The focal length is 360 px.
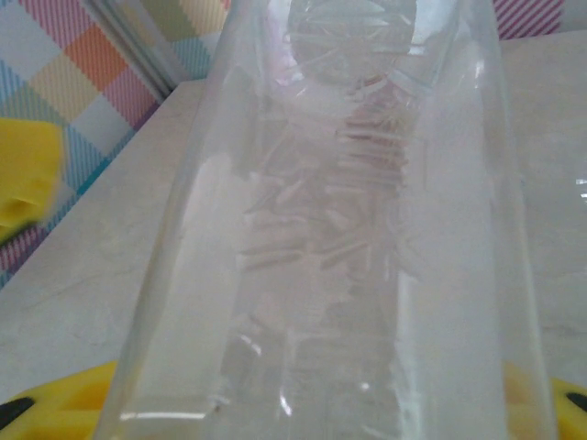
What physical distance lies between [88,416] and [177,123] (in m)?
0.63

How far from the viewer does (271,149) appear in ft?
0.62

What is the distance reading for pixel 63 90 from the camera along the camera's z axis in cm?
63.0

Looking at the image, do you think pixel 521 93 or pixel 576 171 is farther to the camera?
pixel 521 93

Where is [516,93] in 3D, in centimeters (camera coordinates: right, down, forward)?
(22.9, -12.9, 35.9)

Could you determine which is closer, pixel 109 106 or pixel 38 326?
pixel 38 326

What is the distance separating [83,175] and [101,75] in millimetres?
193

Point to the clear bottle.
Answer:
(367,238)

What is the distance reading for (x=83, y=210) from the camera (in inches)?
22.94

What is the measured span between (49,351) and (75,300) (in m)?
0.06

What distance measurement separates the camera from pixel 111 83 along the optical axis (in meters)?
0.70

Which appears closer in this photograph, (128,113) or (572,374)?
(572,374)

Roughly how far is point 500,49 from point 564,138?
0.513ft

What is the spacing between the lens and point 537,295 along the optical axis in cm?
24.3

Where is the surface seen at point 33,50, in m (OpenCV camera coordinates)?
(-0.420, -0.280, 0.586)

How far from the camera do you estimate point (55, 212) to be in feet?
2.12

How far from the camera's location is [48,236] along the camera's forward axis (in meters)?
0.58

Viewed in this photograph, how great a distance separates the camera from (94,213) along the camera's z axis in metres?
0.56
